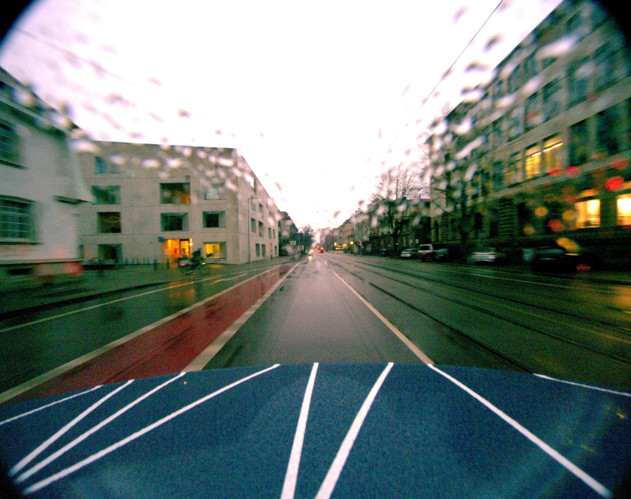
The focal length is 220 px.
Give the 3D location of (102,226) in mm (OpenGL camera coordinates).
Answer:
(-25511, 3029, -26352)

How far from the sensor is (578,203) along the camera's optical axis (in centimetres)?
1641

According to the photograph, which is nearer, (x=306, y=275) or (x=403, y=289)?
(x=403, y=289)

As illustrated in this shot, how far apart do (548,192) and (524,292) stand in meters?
15.9

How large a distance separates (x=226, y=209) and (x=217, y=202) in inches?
52.1

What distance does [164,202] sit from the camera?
26623mm

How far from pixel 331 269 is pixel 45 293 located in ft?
52.0

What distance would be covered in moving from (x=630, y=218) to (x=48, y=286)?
1270 inches

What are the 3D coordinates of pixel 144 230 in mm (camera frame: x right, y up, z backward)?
(-20069, 2498, -25854)

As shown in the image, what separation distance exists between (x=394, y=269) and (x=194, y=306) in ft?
48.3

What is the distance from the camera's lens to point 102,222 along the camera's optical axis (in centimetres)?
2635

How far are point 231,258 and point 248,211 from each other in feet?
23.8

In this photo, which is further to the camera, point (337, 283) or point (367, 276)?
point (367, 276)

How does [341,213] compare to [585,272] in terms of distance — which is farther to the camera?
[341,213]

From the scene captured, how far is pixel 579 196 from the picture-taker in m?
16.4

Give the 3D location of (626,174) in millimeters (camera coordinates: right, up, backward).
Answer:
(18973, 4729, -13578)

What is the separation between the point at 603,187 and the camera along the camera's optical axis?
14.8 meters

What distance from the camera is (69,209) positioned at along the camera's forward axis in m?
11.3

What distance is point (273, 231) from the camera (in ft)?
157

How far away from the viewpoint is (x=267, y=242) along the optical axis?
41.6 meters

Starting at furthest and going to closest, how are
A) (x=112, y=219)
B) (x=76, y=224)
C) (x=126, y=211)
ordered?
(x=112, y=219) > (x=126, y=211) > (x=76, y=224)

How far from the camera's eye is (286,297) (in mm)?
7885

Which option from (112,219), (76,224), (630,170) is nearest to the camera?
(76,224)
